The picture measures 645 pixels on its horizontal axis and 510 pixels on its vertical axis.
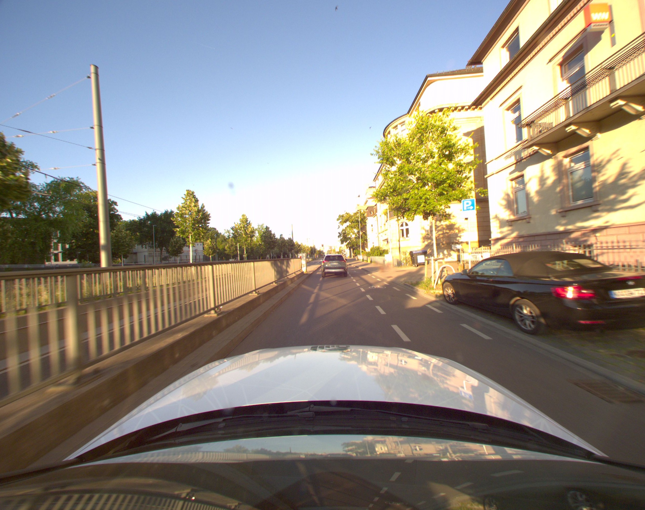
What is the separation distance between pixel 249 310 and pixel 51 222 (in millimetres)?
58443

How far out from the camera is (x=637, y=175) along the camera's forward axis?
23.7 ft

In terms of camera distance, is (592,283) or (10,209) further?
(10,209)

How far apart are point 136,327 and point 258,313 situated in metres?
3.36

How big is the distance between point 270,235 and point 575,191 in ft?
106

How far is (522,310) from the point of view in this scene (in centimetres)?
445

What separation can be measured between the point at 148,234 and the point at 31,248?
65.1 ft

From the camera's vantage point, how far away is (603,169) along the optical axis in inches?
321

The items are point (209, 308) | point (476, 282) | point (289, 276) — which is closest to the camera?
point (209, 308)

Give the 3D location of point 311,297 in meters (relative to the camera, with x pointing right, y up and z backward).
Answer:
(-0.60, -1.64, -9.05)

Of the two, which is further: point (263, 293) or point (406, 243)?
point (406, 243)

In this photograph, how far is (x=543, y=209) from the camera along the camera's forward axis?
10526 mm

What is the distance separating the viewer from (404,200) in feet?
33.1

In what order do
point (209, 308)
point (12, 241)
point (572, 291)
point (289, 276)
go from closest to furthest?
point (572, 291)
point (209, 308)
point (289, 276)
point (12, 241)

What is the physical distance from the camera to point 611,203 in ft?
26.1

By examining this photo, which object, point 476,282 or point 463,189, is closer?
point 476,282

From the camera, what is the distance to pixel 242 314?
5602mm

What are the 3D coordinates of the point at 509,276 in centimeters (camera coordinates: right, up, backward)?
(368, -45, -487)

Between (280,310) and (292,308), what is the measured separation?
0.42 m

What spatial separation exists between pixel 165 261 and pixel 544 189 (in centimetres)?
7677

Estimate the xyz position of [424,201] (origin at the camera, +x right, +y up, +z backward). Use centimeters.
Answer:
(366, 191, -900)

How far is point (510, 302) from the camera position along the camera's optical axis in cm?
468

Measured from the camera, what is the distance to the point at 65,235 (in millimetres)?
42839
